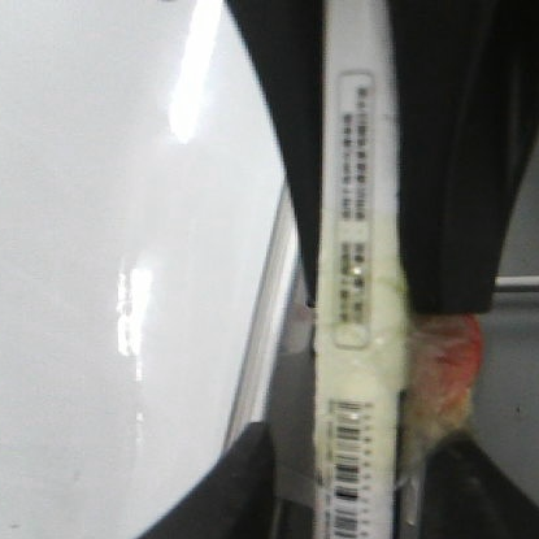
Q1. I need to point straight at the white marker. How much left/right, how much up/down?
a) right 0.1cm, down 3.5cm
b) right 0.1cm, up 3.5cm
A1. b

Q2. Give me the range from the camera to the white marker.
a) 6.2cm
b) 17.2cm
c) 28.7cm
d) 10.3cm
A2. d

